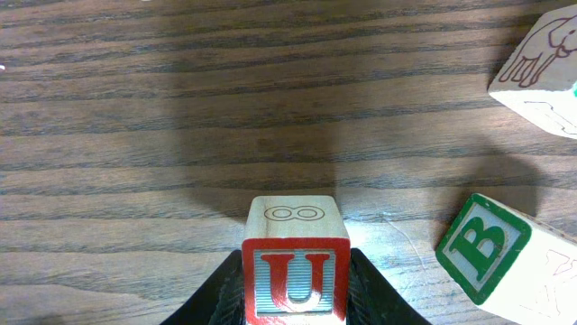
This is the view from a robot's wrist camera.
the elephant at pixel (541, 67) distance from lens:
82 millimeters
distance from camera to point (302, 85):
98 millimeters
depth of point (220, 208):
109 millimeters
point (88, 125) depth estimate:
100 millimeters
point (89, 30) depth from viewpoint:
92 millimeters
